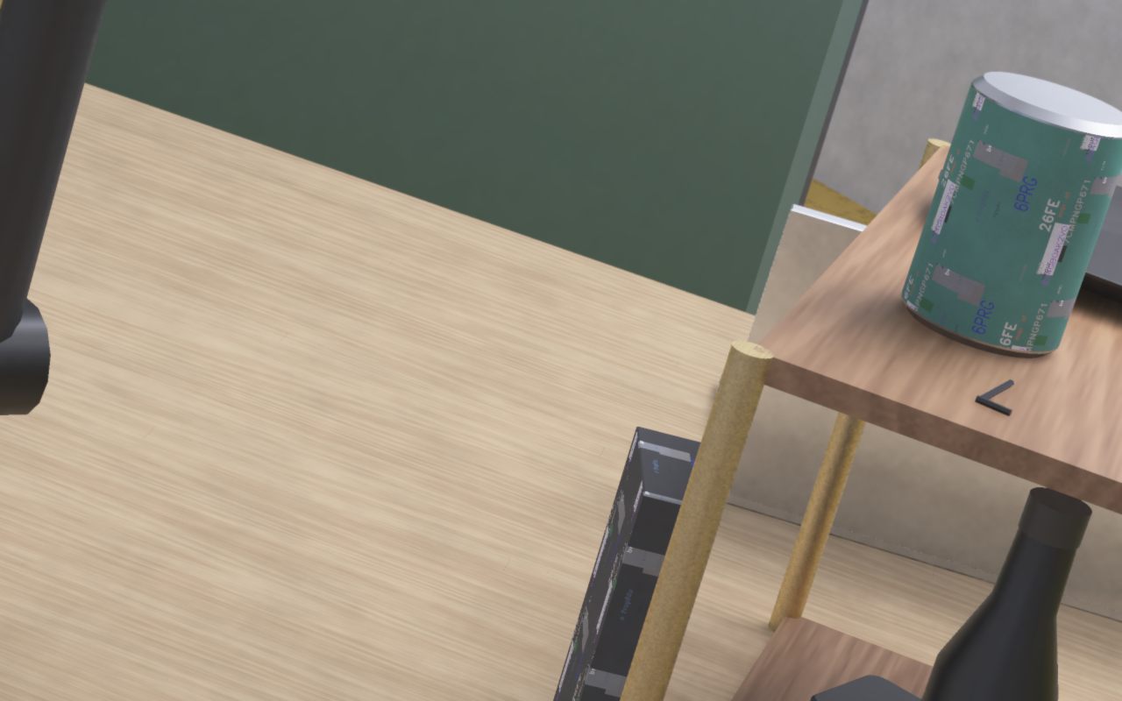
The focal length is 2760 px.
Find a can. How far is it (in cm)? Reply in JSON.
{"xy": [1015, 215], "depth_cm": 118.4}
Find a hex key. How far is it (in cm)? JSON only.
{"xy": [992, 393], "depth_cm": 114.4}
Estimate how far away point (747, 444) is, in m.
1.82
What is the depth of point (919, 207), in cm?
142.1
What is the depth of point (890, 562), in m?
1.83
